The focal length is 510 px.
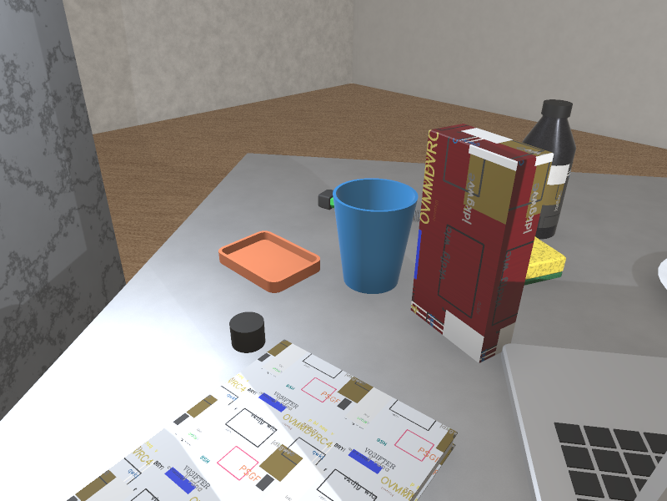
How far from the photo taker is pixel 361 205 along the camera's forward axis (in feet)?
1.71

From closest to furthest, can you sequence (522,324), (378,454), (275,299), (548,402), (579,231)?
(378,454) < (548,402) < (522,324) < (275,299) < (579,231)

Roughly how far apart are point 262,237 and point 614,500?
0.41 meters

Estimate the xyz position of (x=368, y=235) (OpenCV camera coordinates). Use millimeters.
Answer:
(32, -14, 461)

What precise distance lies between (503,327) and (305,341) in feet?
0.54

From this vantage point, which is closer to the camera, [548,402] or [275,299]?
[548,402]

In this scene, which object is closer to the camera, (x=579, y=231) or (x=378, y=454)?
(x=378, y=454)

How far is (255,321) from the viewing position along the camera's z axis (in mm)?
426

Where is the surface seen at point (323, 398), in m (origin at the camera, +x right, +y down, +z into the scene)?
(-0.007, 0.105, 0.363)

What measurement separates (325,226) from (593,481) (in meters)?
0.40

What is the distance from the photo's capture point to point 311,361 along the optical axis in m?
0.40

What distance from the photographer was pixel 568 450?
1.070 ft

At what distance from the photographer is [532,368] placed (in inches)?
15.50

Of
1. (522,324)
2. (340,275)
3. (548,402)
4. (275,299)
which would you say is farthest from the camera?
(340,275)

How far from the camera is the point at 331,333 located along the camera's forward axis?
44.8 cm

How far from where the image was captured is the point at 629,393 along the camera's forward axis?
37.2cm

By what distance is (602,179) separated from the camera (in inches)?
30.67

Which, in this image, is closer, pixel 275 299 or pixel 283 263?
pixel 275 299

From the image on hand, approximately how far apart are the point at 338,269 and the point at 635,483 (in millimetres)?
317

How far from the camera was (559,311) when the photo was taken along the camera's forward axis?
0.48 meters

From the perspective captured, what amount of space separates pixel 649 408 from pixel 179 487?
31.8 cm

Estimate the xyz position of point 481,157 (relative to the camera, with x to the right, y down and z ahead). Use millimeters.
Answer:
(103, -65, 357)

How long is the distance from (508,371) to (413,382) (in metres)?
0.07
